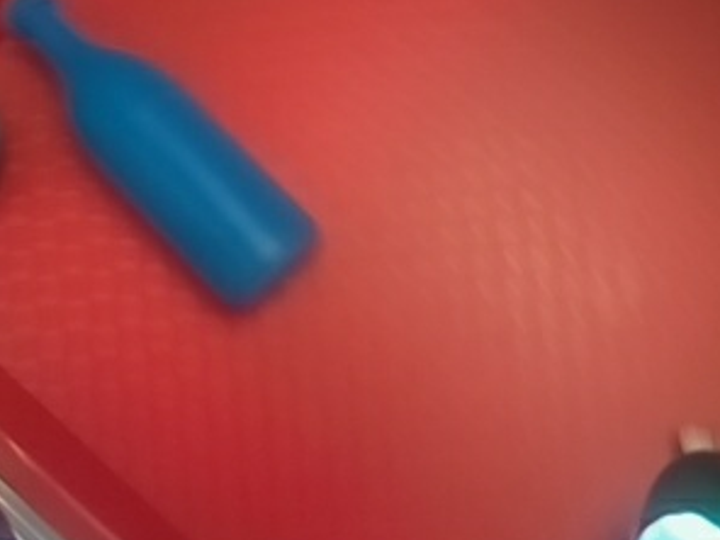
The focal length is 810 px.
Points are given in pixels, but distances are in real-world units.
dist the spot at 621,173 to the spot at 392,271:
74 millimeters
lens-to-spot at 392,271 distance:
237 millimeters
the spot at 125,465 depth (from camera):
232 millimeters
